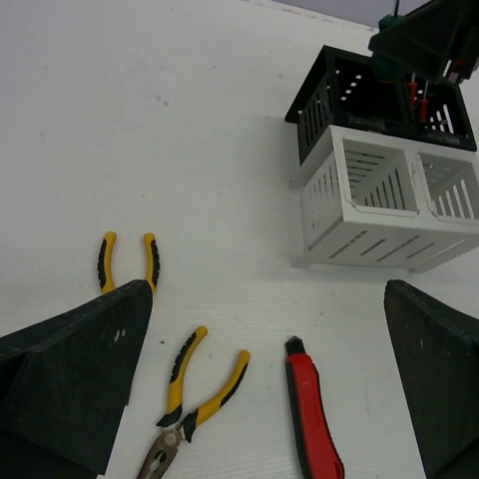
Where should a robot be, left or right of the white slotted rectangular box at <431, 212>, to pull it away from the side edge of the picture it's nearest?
left
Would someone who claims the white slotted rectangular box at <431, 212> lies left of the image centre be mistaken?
yes
